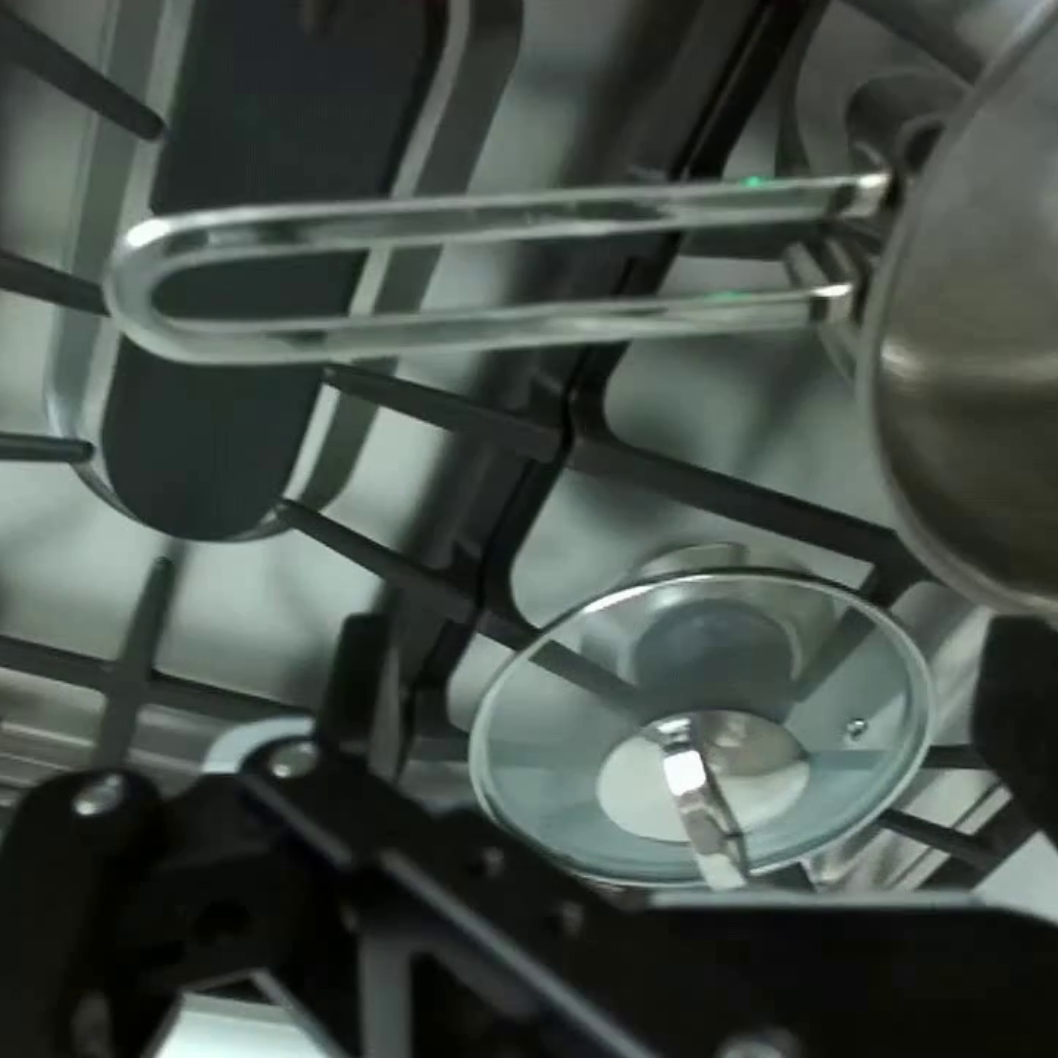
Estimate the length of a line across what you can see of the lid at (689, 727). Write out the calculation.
Real span: about 17.0 cm
Endpoints: (473, 727), (929, 727)
Span in the image = 929 - 473 = 456 px
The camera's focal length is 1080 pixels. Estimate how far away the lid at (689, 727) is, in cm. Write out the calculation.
Depth = focal length * real span / span in the image = 1080 * 17.0 / 456 = 40.3 cm
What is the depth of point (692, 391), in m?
0.356
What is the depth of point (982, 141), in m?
0.295
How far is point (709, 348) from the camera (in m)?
0.351
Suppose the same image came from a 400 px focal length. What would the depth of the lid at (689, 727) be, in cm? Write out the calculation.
Depth = focal length * real span / span in the image = 400 * 17.0 / 456 = 14.9 cm
